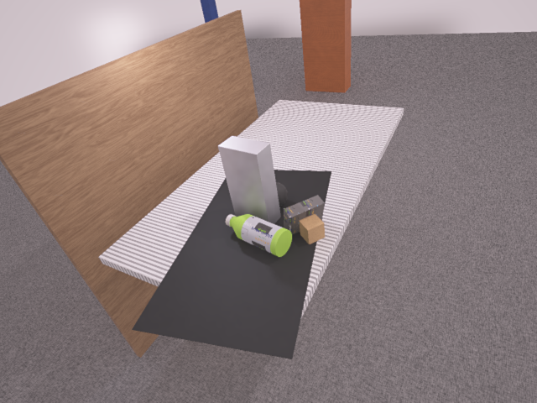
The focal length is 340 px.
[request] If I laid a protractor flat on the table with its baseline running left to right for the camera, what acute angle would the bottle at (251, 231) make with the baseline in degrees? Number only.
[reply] 38
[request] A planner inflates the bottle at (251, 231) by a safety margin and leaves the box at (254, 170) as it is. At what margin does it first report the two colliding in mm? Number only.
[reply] 14
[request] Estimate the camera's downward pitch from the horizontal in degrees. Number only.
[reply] 37
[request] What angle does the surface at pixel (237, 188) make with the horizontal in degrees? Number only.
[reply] 90
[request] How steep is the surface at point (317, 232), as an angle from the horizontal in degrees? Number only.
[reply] 90
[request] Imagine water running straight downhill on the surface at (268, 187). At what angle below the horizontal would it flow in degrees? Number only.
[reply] 90
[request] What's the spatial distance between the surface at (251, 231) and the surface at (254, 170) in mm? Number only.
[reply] 145
